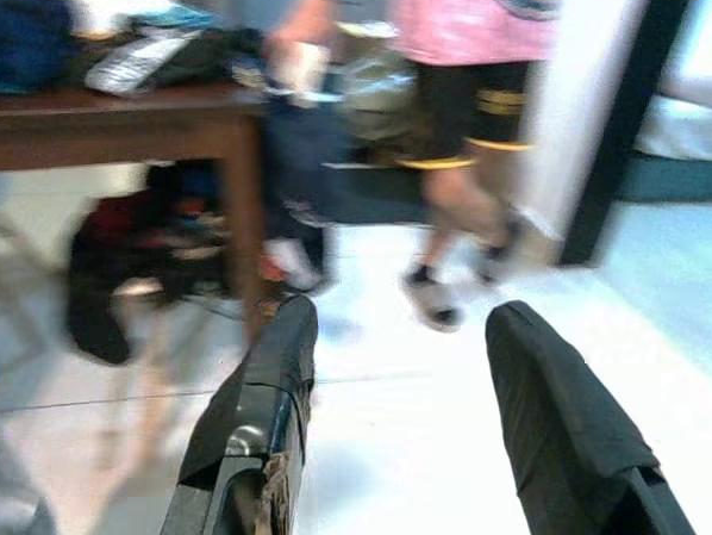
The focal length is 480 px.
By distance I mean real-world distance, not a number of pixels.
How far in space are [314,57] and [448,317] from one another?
80.6cm

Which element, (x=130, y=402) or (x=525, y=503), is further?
(x=130, y=402)

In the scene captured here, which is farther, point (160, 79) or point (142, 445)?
point (142, 445)

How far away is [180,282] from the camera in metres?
0.851

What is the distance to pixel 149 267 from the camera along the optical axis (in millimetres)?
847

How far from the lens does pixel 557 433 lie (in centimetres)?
7.0

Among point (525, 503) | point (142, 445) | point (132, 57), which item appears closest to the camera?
point (525, 503)

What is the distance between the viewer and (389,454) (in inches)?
38.50

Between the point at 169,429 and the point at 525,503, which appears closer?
the point at 525,503

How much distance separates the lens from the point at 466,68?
3.347 feet

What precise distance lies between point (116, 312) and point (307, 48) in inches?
22.83

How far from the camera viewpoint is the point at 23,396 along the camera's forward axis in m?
1.019

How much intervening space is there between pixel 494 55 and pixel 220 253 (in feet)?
2.261

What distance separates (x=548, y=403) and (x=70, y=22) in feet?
2.525

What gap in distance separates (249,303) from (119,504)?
0.423 m

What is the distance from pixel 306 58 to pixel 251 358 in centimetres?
85.0

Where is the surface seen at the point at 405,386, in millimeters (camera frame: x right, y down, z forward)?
(117, 280, 1139)

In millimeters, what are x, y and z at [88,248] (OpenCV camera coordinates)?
(-487, -35, 877)

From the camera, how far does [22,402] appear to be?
3.309 ft

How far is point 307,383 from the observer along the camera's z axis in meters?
0.086

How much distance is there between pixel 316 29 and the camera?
0.891m

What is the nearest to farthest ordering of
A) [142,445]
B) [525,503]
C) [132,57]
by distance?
1. [525,503]
2. [132,57]
3. [142,445]

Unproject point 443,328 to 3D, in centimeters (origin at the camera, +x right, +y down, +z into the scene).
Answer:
(24.1, 16.6, 132.6)
